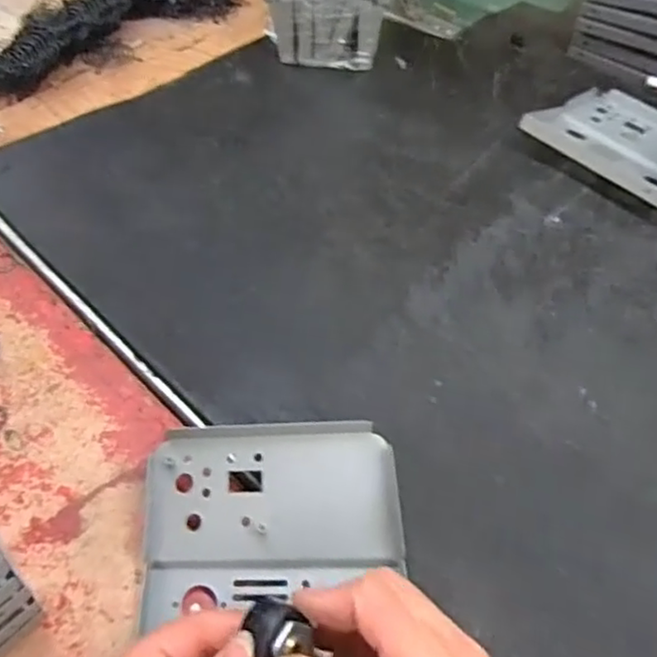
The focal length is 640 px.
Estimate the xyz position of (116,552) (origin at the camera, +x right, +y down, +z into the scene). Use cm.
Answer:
(-14.1, 14.3, 42.2)

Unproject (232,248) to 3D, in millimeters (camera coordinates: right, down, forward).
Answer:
(-89, -74, 563)

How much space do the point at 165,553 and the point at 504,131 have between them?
0.56 meters

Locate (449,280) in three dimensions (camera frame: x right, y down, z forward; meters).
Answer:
(0.098, -0.046, 0.571)

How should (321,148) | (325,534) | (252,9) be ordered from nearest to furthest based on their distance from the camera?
(325,534) → (321,148) → (252,9)

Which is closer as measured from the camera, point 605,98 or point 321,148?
point 321,148

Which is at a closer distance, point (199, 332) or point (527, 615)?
point (527, 615)

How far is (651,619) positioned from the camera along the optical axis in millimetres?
426

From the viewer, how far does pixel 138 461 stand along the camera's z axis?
0.45 m

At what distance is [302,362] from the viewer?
0.50 metres

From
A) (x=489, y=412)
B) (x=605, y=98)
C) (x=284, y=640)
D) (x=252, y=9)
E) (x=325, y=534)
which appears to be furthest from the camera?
(x=252, y=9)

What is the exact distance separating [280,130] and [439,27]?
1.103 feet

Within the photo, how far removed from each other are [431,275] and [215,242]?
190mm

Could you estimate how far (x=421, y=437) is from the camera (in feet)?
1.56

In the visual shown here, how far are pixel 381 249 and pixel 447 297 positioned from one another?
75mm

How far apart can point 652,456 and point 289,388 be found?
247 millimetres

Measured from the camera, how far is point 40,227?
549 mm

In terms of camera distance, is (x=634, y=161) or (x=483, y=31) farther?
(x=483, y=31)

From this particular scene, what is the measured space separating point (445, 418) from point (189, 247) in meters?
0.25

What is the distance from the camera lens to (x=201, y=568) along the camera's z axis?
1.368 feet

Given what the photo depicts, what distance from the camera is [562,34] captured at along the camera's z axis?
87.5 centimetres

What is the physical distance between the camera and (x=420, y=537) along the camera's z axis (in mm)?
441

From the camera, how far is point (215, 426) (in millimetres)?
456
